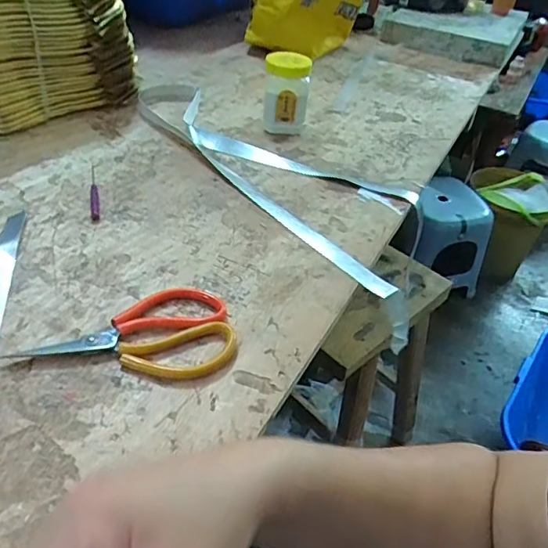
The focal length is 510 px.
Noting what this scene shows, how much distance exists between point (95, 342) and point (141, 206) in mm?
236

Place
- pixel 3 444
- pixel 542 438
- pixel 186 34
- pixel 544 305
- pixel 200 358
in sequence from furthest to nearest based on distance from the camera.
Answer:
pixel 544 305, pixel 542 438, pixel 186 34, pixel 200 358, pixel 3 444

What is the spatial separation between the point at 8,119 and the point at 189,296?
18.10 inches

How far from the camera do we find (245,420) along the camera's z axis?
408 mm

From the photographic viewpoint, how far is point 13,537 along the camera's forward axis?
32.6 cm

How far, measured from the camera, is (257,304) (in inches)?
20.14

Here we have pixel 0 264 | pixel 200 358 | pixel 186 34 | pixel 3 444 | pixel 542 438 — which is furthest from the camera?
pixel 542 438

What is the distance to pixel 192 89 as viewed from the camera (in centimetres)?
86.9

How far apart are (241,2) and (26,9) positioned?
0.60 metres

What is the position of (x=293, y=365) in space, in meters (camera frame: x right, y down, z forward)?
(0.017, 0.081, 0.454)

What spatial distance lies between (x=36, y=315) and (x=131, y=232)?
0.15 m

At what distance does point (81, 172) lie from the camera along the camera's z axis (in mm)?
675

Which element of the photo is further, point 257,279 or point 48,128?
point 48,128

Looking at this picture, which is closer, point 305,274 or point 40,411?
point 40,411

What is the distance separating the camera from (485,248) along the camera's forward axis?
4.882 feet

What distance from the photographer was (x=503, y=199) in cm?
155.8

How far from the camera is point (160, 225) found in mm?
604

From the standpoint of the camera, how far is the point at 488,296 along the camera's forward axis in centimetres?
164.2

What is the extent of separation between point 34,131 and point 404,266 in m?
0.69

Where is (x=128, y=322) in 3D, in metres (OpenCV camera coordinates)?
(-0.132, 0.044, 0.463)

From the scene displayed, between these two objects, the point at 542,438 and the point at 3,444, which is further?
the point at 542,438

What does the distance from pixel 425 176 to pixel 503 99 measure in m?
1.23

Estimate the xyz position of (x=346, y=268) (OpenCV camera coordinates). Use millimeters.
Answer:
(81, -6, 570)
